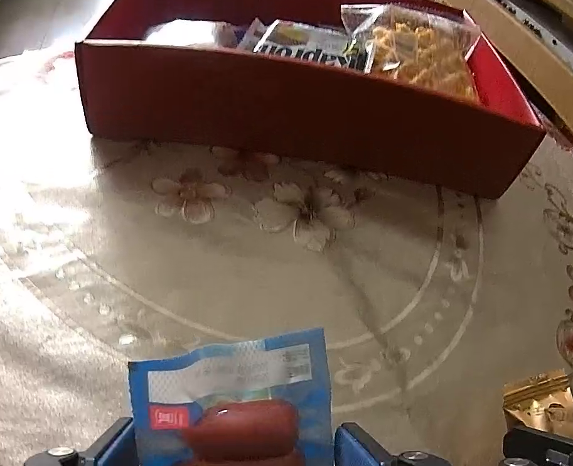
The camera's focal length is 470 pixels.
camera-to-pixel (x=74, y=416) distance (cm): 16.8
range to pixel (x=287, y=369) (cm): 13.9
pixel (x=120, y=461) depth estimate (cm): 10.9
